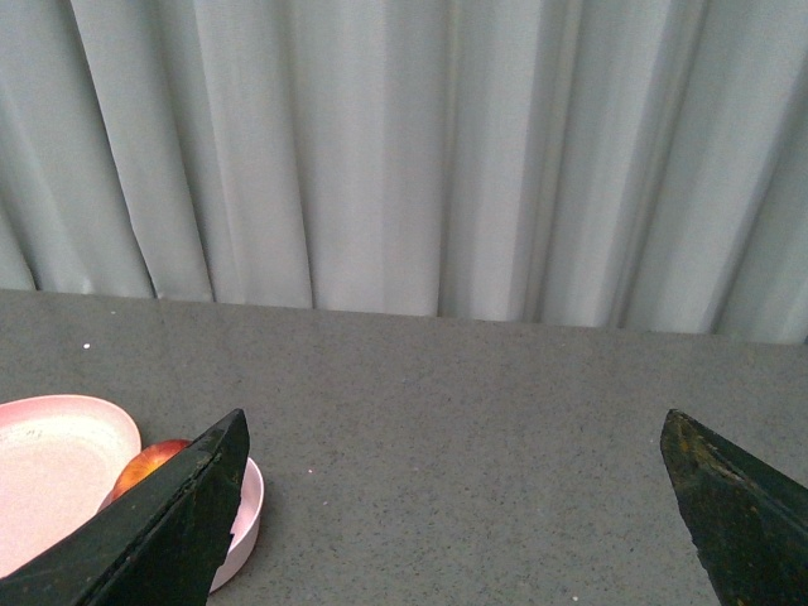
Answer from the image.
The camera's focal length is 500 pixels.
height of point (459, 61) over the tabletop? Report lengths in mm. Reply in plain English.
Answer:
Its height is 316 mm.
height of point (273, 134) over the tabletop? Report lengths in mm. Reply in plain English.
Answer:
It's 241 mm up.
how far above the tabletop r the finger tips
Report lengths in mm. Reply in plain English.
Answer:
The tips are 292 mm up.
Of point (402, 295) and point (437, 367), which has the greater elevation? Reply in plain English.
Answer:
It's point (402, 295).
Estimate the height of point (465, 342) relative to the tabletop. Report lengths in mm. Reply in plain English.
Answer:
It's 0 mm up.
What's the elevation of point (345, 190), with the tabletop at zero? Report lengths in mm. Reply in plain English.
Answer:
It's 173 mm up.
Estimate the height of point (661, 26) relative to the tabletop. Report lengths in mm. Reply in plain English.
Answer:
It's 353 mm up.
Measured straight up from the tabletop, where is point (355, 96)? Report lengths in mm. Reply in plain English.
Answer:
Its height is 282 mm.
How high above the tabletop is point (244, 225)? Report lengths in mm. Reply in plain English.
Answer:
It's 126 mm up.
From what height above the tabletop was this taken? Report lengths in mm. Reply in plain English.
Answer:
It's 363 mm up.
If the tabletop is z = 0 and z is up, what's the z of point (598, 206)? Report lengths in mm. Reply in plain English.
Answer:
It's 159 mm up.
